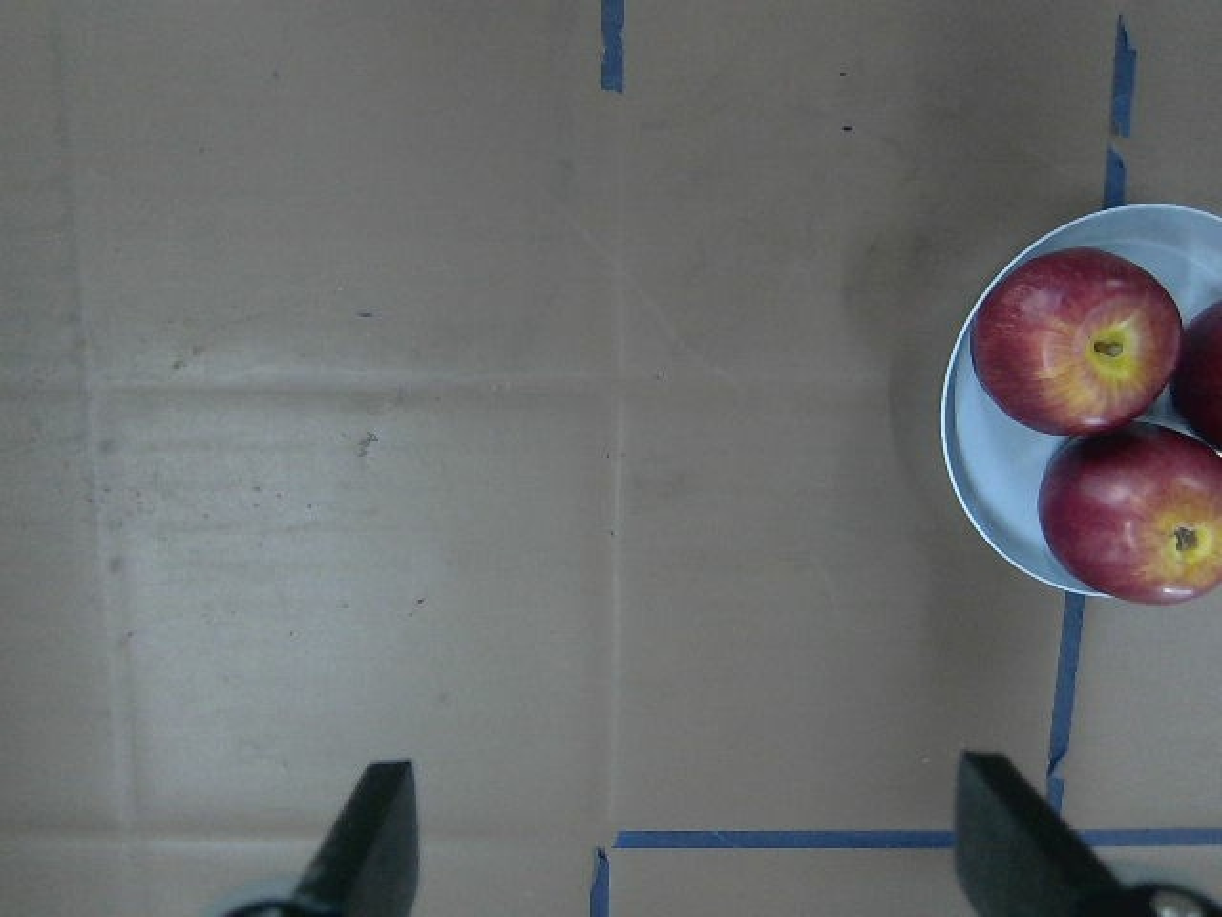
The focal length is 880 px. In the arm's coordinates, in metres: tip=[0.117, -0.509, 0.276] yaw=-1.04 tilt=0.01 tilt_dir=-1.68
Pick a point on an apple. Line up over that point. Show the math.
Apple: pixel (1075, 335)
Spot straight below the gripper: (636, 522)
Gap right in the image ≈ 0.174 m
Gap up in the image ≈ 0.086 m
Image right, in the arm's axes = (cos(yaw), sin(yaw)) = (cos(-1.04), sin(-1.04)) = (0.506, -0.862)
Image up, in the arm's axes = (-sin(yaw), cos(yaw)) = (0.862, 0.506)
Move = gap right × image right + gap up × image up = 0.174 × (0.506, -0.862) + 0.086 × (0.862, 0.506) = (0.162, -0.106) m
New position = tip + move = (0.117, -0.509) + (0.162, -0.106) = (0.279, -0.615) m
Length of the move = √(0.162² + (-0.106)²) = 0.194 m
Lined up to begin with (within 0.02 m)? 0.194 ≥ 0.02, so no
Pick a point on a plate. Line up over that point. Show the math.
Plate: pixel (995, 457)
Spot straight below the gripper: (636, 522)
Gap right in the image ≈ 0.171 m
Gap up in the image ≈ 0.030 m
Image right, in the arm's axes = (cos(yaw), sin(yaw)) = (cos(-1.04), sin(-1.04)) = (0.506, -0.862)
Image up, in the arm's axes = (-sin(yaw), cos(yaw)) = (0.862, 0.506)
Move = gap right × image right + gap up × image up = 0.171 × (0.506, -0.862) + 0.030 × (0.862, 0.506) = (0.112, -0.132) m
New position = tip + move = (0.117, -0.509) + (0.112, -0.132) = (0.229, -0.641) m
Length of the move = √(0.112² + (-0.132)²) = 0.173 m
Lined up to begin with (within 0.02 m)? 0.173 ≥ 0.02, so no
